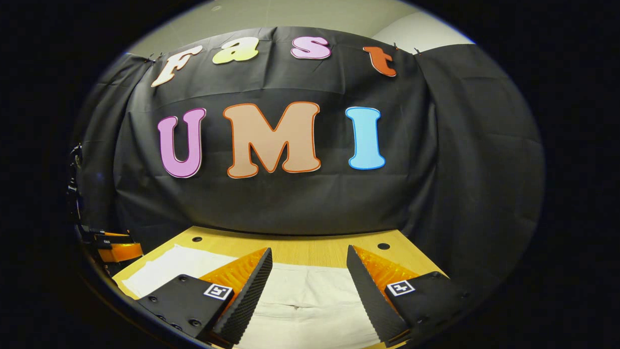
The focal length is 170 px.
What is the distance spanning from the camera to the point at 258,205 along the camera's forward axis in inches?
21.21

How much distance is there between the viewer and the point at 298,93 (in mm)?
492

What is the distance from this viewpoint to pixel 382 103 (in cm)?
52.9

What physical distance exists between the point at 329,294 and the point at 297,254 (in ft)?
0.656

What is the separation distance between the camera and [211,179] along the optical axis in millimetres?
509

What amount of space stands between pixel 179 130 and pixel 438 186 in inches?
42.51

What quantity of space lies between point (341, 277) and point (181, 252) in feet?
1.813

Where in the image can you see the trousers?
[306, 307]

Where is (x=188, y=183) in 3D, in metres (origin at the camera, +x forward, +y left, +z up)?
(0.501, 0.479, -0.035)

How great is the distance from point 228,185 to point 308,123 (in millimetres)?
368

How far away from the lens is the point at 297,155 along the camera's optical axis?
1.687 ft

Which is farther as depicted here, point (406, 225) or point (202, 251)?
point (406, 225)

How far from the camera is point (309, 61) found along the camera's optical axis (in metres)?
0.482

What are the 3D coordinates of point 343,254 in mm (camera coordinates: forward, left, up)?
(448, -110, -290)

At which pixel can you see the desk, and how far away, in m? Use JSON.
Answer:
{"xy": [306, 249], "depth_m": 0.488}

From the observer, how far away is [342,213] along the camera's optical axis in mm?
545

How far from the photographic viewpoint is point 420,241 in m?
0.568
